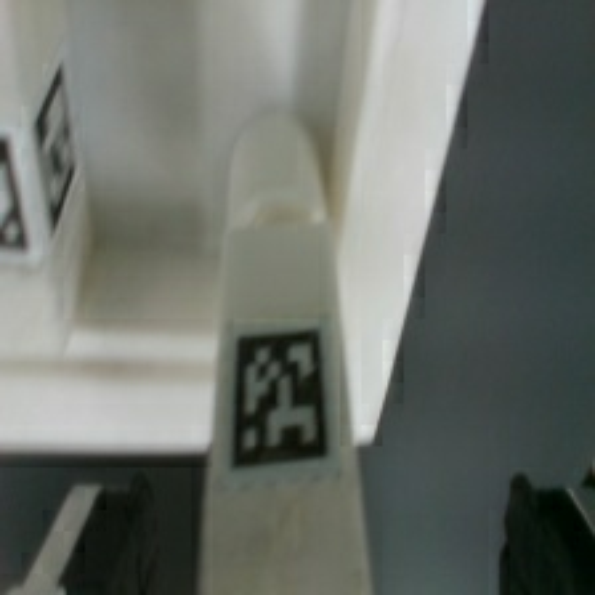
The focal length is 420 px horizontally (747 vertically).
Input: So how far away from us is the leg at (x=280, y=399) in this picture in metres?
Output: 0.095 metres
Input: So how far away from us is point (x=205, y=96) in this picture in metres?
Output: 0.138 metres
Input: So how far away from us is point (x=545, y=407) in this picture in metres?
Output: 0.225 metres
